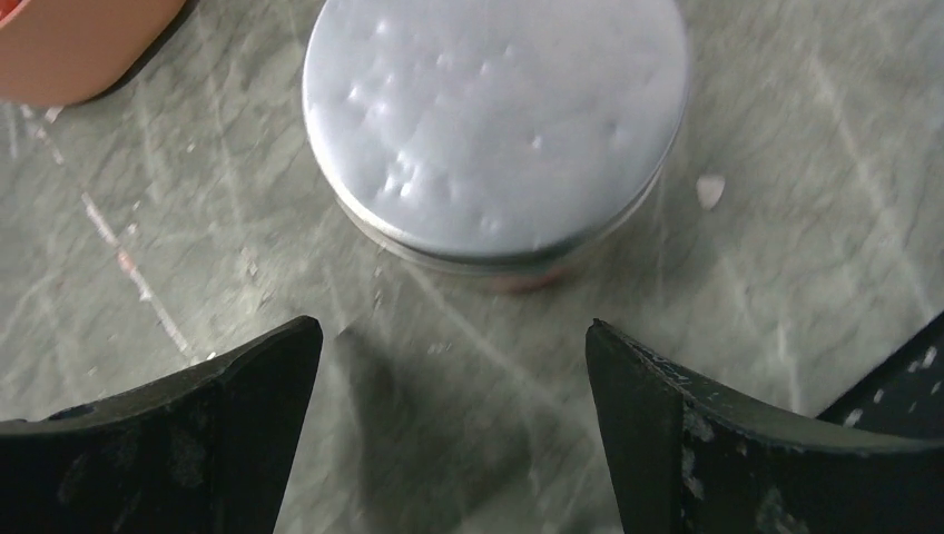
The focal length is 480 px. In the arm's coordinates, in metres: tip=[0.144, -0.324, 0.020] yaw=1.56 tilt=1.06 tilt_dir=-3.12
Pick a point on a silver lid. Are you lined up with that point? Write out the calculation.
Silver lid: at (493, 106)
Going straight down, the gripper lands at: (453, 327)
Offset right in the picture ≈ 0.015 m
Offset up in the picture ≈ 0.042 m
Picture right, in the arm's axes = (cos(yaw), sin(yaw)) = (cos(1.56), sin(1.56)) = (0.011, 1.000)
Picture up, in the arm's axes = (-sin(yaw), cos(yaw)) = (-1.000, 0.011)
Move = offset right * picture right + offset up * picture up = 0.015 * (0.011, 1.000) + 0.042 * (-1.000, 0.011) = (-0.042, 0.015) m
Goal = tip + move = (0.144, -0.324) + (-0.042, 0.015) = (0.102, -0.309) m
Distance to move = sqrt((-0.042)^2 + 0.015^2) = 0.045 m
Lined up (within 0.02 m)? 0.045 >= 0.02, so no
